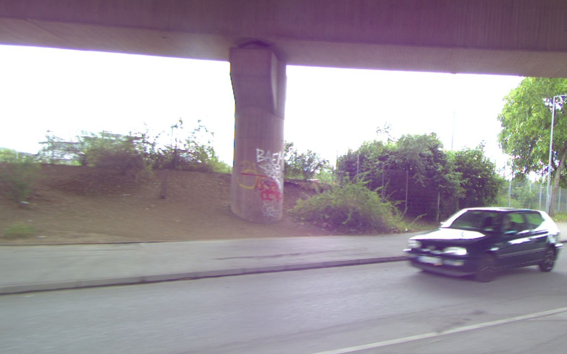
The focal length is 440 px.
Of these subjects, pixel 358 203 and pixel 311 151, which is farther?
pixel 311 151

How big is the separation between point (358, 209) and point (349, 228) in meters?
0.76

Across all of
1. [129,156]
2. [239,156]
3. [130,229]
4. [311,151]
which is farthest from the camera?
[311,151]

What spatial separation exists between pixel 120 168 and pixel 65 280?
11.5m

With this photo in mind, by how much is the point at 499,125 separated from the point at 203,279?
37.7 meters

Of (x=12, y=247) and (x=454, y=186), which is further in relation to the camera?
(x=454, y=186)

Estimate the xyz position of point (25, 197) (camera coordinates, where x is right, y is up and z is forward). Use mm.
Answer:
(-8231, -654, 15037)

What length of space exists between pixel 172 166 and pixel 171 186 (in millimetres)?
3194

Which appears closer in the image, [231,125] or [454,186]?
[231,125]

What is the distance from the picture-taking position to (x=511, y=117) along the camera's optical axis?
31.7m

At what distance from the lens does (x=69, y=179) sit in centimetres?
1698

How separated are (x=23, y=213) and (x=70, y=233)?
2300 millimetres

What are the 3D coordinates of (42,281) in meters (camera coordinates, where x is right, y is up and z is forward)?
(-3.95, -1.66, 7.60)

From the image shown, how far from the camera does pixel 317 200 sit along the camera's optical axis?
17.8 m

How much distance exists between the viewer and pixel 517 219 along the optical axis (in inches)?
360

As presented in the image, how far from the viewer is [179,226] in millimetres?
14245

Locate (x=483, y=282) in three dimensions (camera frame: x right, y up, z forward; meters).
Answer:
(3.74, -1.89, 7.83)

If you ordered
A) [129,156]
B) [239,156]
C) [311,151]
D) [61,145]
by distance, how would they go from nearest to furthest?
[239,156]
[129,156]
[61,145]
[311,151]

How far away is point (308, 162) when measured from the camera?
22.6m

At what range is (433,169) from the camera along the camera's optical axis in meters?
22.2

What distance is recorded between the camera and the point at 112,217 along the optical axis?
560 inches

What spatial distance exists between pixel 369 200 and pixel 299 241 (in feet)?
16.4

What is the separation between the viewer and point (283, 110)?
17337mm
